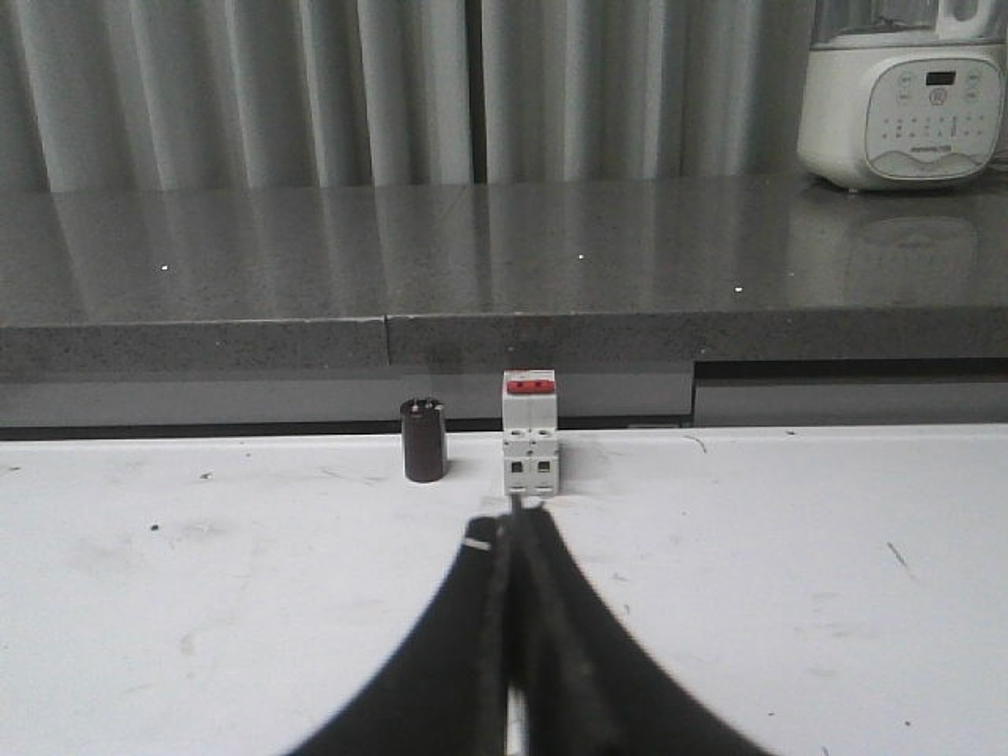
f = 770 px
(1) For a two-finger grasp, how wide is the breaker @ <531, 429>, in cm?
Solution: My estimate is 3.5 cm.
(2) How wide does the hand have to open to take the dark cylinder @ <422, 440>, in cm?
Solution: I'd estimate 2.9 cm.
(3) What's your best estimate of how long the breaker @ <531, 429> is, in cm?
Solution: I'd guess 8.2 cm.
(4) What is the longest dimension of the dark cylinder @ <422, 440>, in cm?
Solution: I'd guess 5.8 cm.
